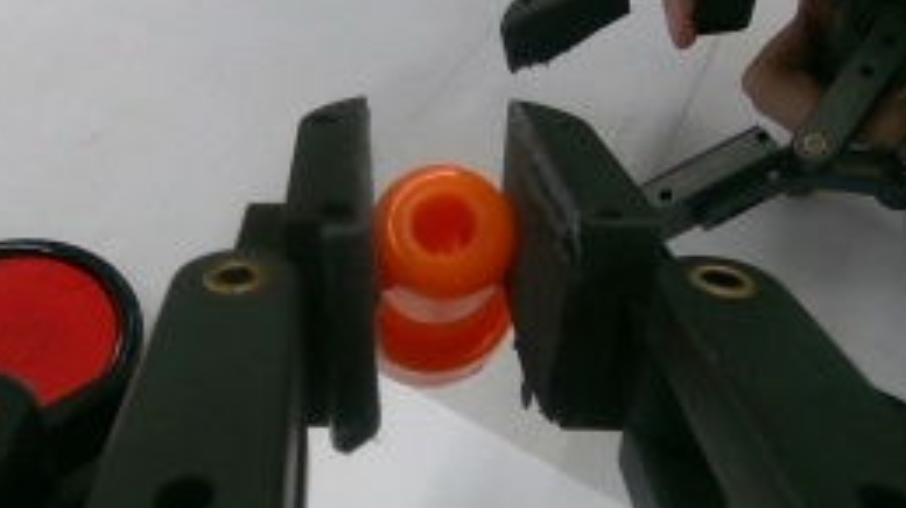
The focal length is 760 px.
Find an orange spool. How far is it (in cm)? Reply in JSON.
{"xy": [442, 218], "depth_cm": 10.5}
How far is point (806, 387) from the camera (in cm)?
6.3
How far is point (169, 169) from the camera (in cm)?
26.2
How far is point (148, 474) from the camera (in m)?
0.054
